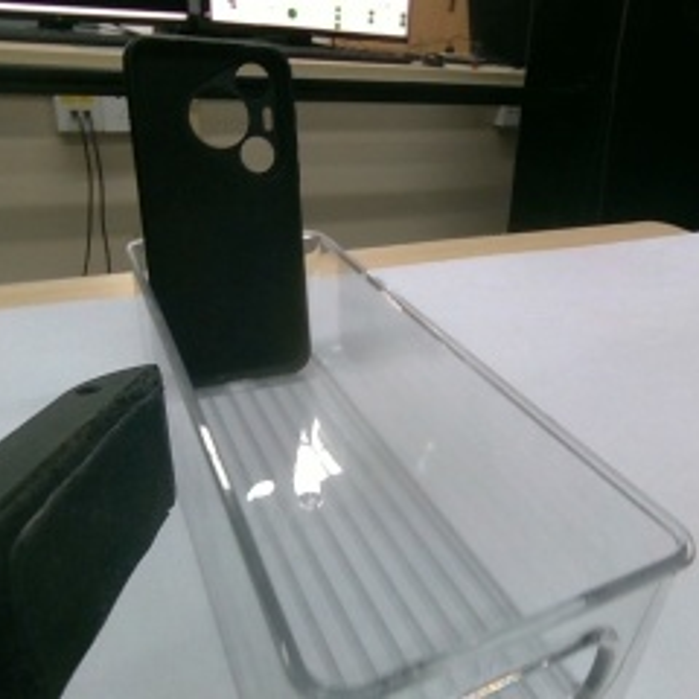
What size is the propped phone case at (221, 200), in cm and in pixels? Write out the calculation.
Physical span ~ 16.4 cm
Opposite edges: (204, 41), (241, 376)
Span in pixels = sqrt((241 - 204)**2 + (376 - 41)**2) = 337 px
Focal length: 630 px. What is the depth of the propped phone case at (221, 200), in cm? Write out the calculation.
Depth = focal length * physical span / span in pixels = 630 * 16.4 / 337 = 30.7 cm
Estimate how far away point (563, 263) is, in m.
0.559
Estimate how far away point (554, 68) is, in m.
1.491
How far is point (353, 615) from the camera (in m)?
0.214
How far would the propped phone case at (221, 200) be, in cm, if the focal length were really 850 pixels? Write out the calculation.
Depth = focal length * physical span / span in pixels = 850 * 16.4 / 337 = 41.4 cm
